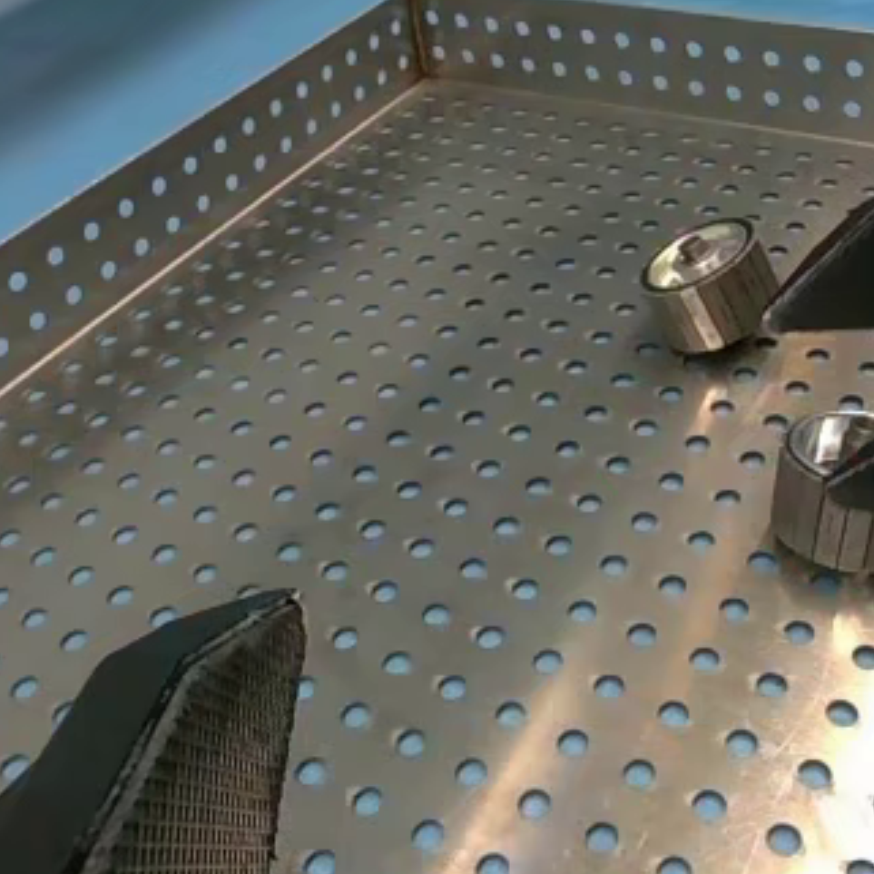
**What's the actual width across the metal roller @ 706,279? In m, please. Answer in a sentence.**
The metal roller @ 706,279 is approximately 0.032 metres in width.

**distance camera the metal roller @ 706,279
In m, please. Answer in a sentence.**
The scene depth at the metal roller @ 706,279 is 0.282 metres.

